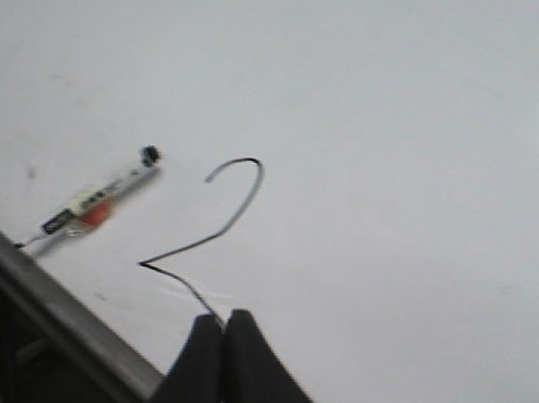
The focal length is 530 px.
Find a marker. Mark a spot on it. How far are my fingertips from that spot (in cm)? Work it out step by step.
Where the fingertips would meet: at (231, 352), depth ≈ 11.7 cm
Marker: at (89, 206), depth ≈ 40.9 cm
Ahead = object depth − fingertip depth = 40.9 − 11.7 = 29.2 cm
Right of the fingertips ≈ -10.7 cm
Down from the fingertips ≈ -3.2 cm
Straight-line distance = √(ahead² + right² + down²) = √(29.2² + (-10.7)² + (-3.2)²) = 31.3 cm
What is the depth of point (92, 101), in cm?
47.1
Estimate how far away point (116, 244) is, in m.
0.403
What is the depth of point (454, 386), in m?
0.268
